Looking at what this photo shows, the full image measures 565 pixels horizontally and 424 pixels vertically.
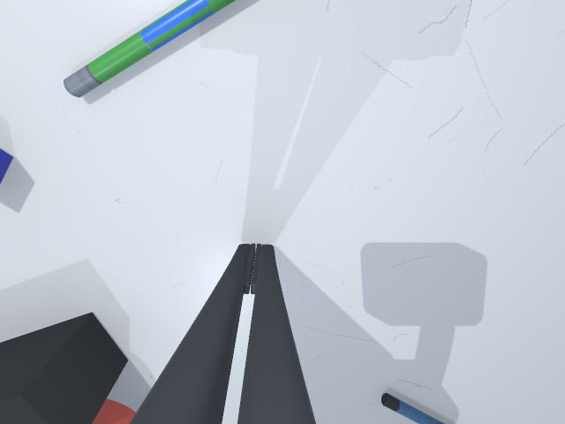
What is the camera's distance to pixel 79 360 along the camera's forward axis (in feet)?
0.49

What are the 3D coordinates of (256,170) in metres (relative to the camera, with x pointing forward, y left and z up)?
(0.137, 0.012, 0.019)

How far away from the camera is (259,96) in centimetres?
12.6

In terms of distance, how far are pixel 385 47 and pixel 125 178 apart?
0.13m

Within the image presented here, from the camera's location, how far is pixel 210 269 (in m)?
0.16

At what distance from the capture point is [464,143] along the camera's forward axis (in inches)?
5.26

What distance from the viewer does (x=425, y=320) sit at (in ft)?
0.56

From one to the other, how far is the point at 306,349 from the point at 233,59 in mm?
158

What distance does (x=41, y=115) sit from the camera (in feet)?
0.42

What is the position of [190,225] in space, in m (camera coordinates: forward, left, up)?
(0.147, 0.046, -0.007)

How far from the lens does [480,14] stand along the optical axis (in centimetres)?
11.6

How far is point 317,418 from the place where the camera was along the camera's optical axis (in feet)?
0.65
